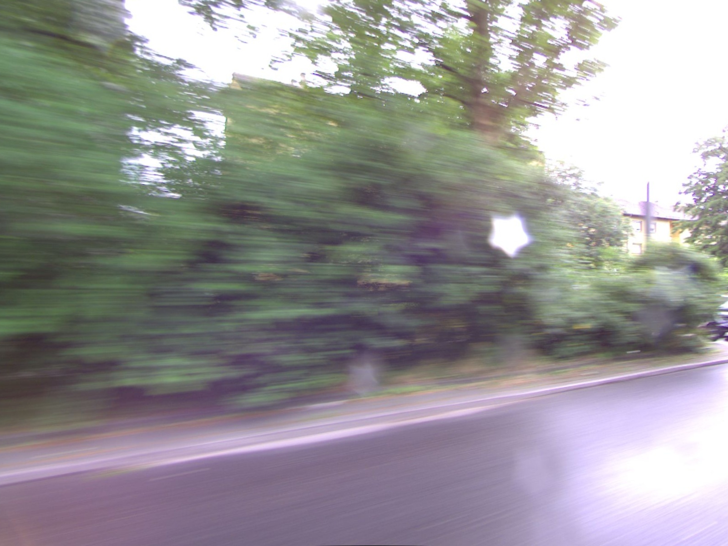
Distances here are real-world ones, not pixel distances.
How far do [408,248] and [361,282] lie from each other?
662mm

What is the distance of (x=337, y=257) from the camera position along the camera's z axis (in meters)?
4.59

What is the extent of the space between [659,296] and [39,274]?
8.65 m

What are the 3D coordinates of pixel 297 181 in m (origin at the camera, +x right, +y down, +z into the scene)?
(-0.62, -0.83, 4.25)

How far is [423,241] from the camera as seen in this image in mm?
5059

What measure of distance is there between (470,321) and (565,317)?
1.67 meters

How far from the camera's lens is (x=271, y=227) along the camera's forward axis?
433cm

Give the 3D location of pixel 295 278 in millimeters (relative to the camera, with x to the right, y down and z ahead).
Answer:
(-671, 52, 4442)

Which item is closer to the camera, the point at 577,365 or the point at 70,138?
the point at 70,138

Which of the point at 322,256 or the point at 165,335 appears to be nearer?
the point at 165,335

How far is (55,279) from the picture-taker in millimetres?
3978

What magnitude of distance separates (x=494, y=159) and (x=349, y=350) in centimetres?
290

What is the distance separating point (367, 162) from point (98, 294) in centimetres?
252

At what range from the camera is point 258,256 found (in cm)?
407

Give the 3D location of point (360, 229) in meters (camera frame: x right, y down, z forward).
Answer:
(-0.03, -0.43, 4.61)

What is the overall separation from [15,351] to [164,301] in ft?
4.23

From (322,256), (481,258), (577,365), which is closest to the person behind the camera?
(322,256)

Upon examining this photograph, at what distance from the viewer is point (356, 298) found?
187 inches

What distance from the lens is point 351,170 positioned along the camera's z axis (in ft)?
14.2

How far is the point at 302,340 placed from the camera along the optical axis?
4739mm

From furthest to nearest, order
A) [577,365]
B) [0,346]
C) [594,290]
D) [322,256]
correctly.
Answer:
[594,290] > [577,365] > [322,256] > [0,346]

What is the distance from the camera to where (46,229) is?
10.7 feet
